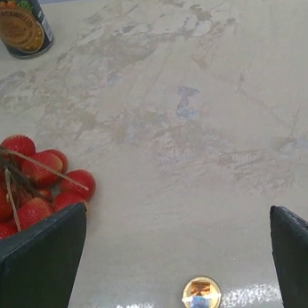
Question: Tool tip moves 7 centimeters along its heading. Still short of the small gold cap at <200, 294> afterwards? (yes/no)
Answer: No.

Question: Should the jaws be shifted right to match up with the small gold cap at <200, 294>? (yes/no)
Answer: Yes.

